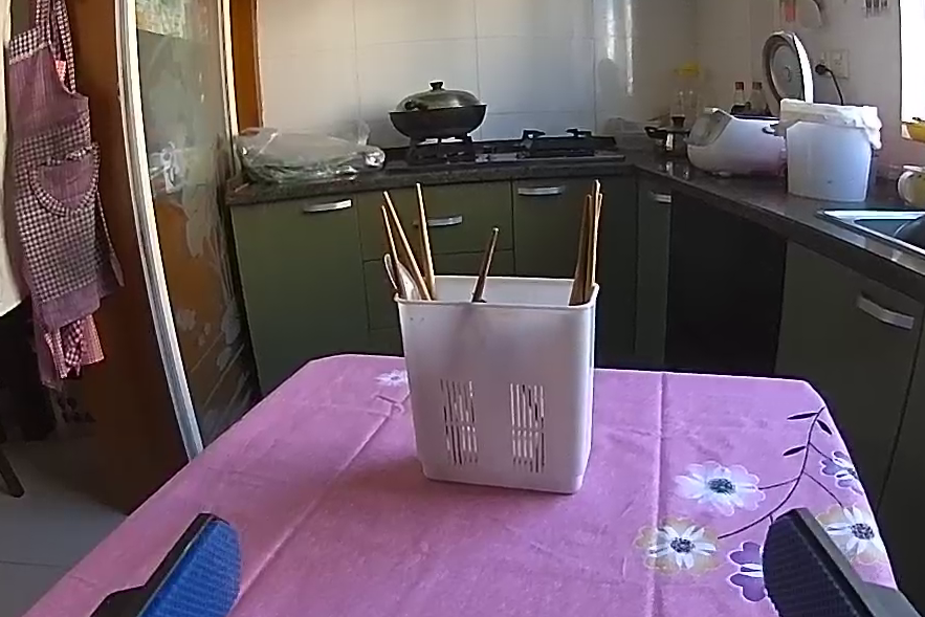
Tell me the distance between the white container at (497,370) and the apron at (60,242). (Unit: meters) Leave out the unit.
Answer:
1.245
